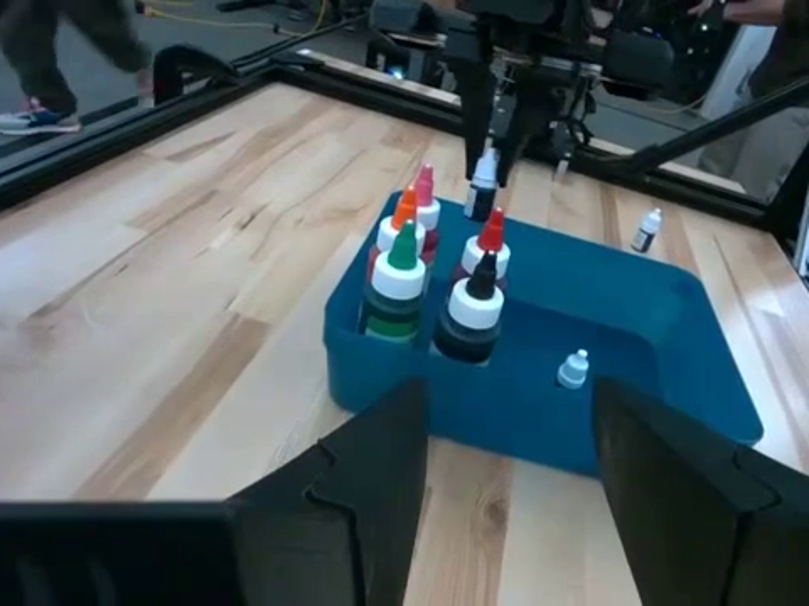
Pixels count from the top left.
Along the gripper's axis, how far is the tiny white cap at (575,364) ahead of the jaws, in cm? Return JSON. -> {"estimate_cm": 22.0}
Hey, is the blue tray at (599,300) within 20 cm of your fingertips right now? Return JSON. -> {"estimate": false}
Looking at the image, does the tiny white cap at (575,364) sit to the right of the end effector? Return JSON. -> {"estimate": true}
